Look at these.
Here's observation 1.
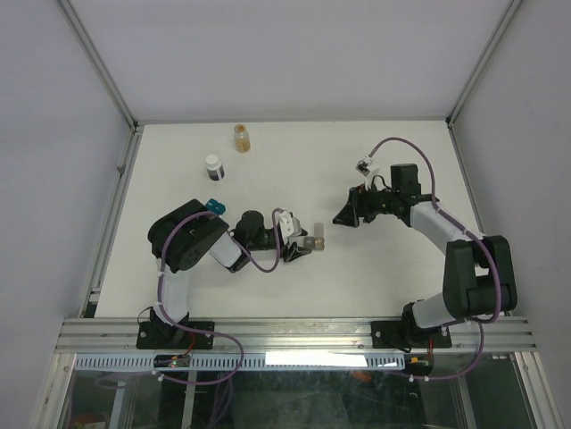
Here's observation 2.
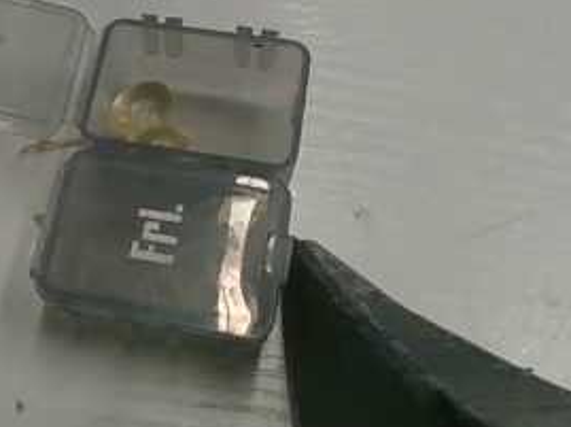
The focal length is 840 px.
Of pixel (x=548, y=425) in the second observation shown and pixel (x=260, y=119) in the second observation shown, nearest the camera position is pixel (x=548, y=425) in the second observation shown.
